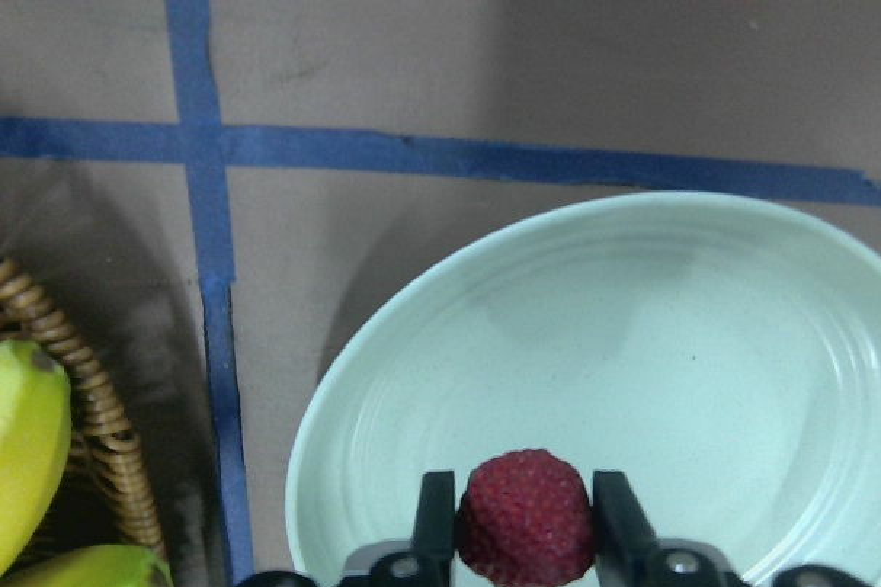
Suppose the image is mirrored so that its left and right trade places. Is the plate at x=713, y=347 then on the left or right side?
left
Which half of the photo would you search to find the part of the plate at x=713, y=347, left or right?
right
